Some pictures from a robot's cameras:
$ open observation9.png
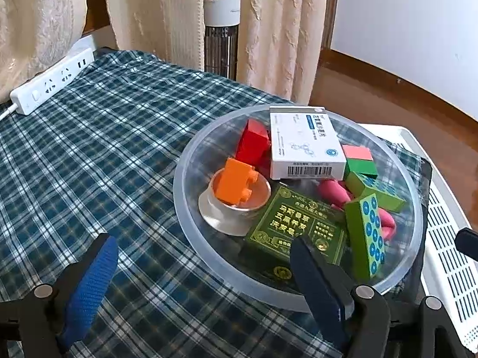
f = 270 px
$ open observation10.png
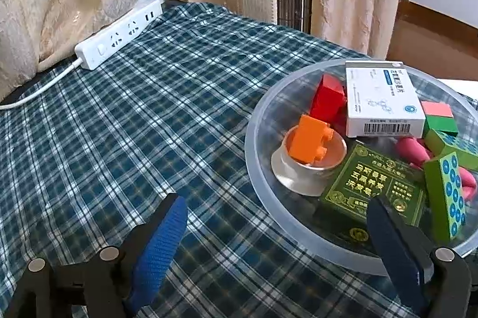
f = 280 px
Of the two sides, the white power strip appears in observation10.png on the left.
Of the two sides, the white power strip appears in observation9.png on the left.
